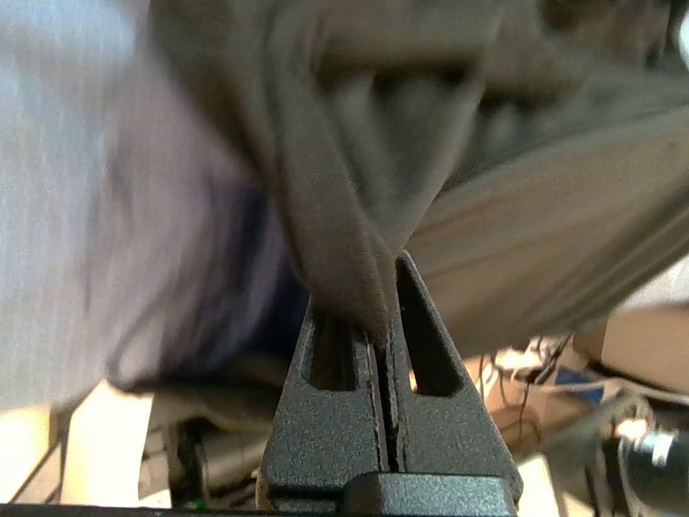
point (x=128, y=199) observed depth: 18.2 cm
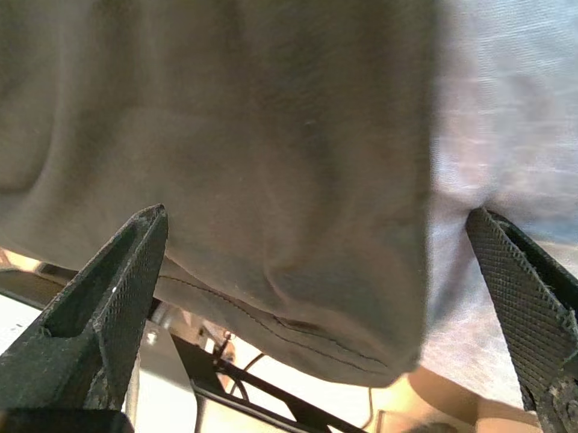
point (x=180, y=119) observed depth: 14.5 cm
